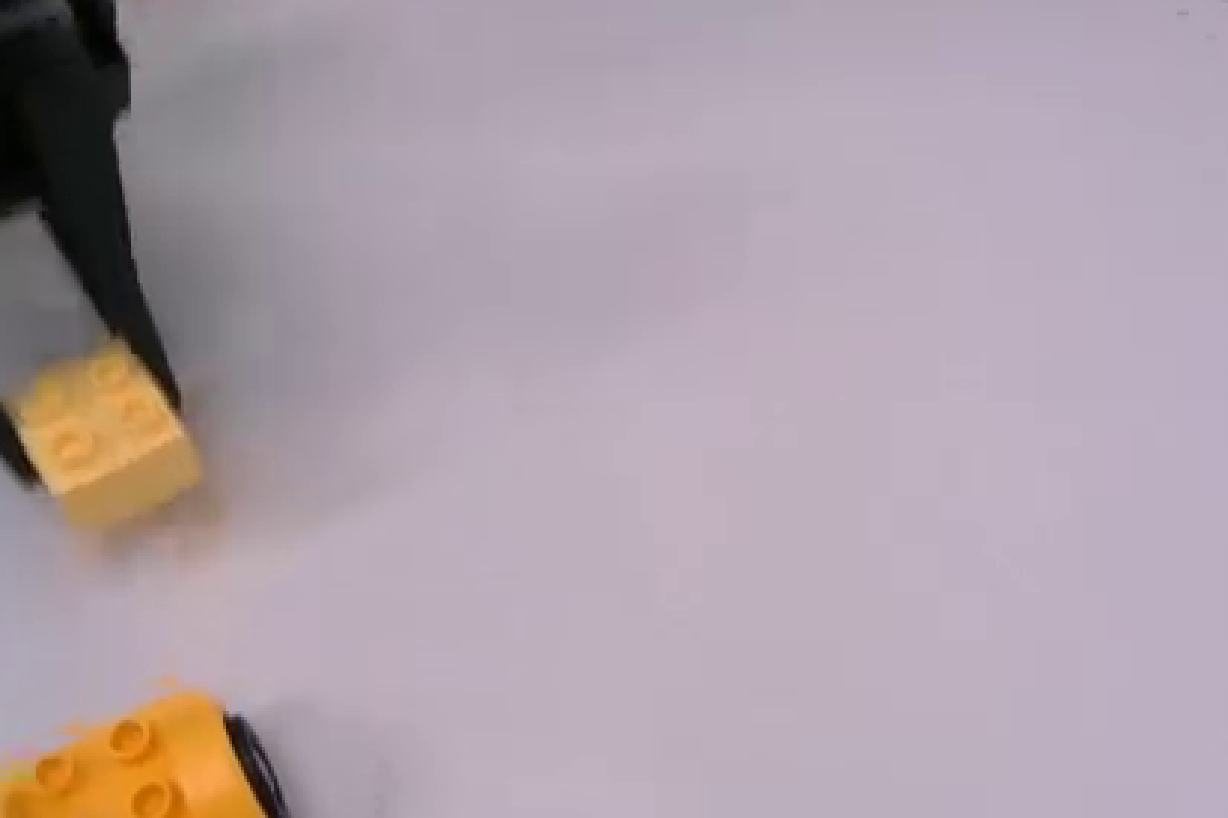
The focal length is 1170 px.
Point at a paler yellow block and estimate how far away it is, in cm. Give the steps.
Pixel: (108, 444)
Edge pixels: (68, 365), (143, 514)
Apparent span = sqrt((143 - 68)**2 + (514 - 365)**2) = 167 px
True span ~ 3.9 cm
Depth = focal length * true span / apparent span = 1170 * 3.9 / 167 = 27.3 cm
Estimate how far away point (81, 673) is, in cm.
27.6
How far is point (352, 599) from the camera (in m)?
0.285
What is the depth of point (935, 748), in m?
0.260
